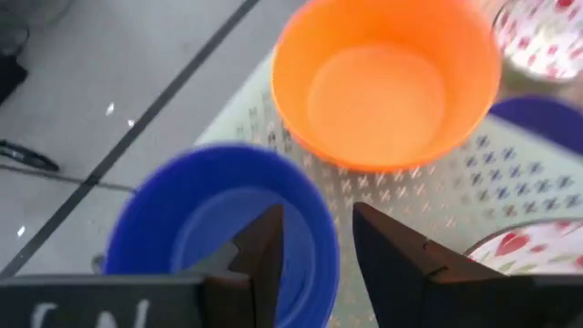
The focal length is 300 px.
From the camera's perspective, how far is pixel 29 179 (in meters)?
1.524

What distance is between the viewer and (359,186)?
192mm

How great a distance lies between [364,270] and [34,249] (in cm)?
182.5

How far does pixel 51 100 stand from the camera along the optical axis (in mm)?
1699

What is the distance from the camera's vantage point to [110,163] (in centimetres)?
146.2

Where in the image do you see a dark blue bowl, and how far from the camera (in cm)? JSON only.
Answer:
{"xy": [183, 219], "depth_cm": 18.3}

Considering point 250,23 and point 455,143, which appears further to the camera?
point 250,23

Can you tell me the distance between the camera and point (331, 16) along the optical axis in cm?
18.3

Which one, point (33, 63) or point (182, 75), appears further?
point (33, 63)

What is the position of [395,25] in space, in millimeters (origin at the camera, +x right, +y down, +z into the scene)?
(67, -93, 192)

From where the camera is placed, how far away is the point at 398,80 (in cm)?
19.7

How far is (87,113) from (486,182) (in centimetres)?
192.3

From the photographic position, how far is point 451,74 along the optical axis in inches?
7.01

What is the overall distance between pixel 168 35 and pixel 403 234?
6.344 feet

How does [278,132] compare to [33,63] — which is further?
[33,63]

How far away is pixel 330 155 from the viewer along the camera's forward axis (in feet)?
0.489

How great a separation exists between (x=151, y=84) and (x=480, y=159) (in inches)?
67.46

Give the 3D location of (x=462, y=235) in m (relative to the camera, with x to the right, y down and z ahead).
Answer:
(0.099, 0.040, 0.172)
